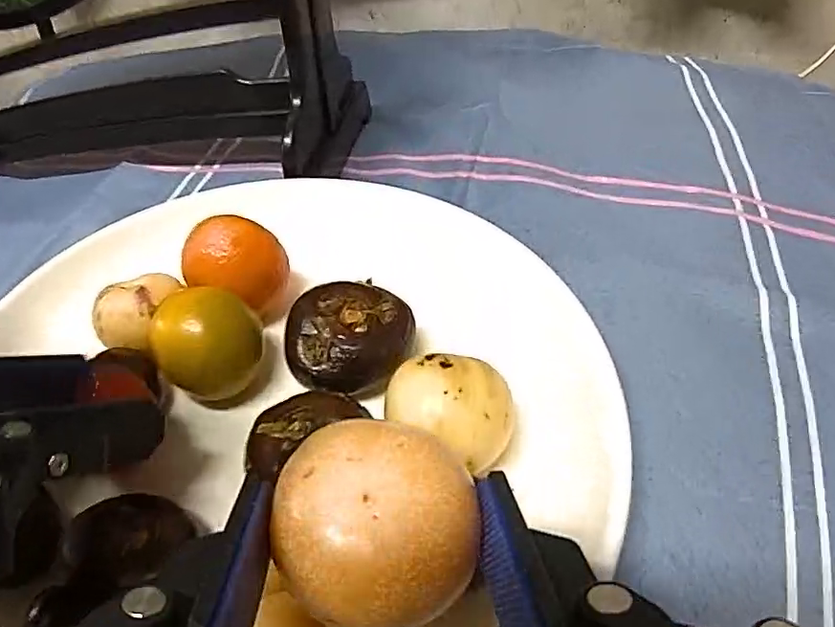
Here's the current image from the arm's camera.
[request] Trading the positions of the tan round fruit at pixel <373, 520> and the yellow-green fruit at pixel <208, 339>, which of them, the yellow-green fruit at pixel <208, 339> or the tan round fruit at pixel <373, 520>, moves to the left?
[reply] The tan round fruit.
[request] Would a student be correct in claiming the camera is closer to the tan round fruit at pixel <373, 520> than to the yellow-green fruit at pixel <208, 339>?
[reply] Yes.
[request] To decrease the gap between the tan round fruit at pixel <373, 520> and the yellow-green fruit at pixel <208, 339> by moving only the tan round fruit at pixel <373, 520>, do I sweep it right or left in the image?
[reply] Left.
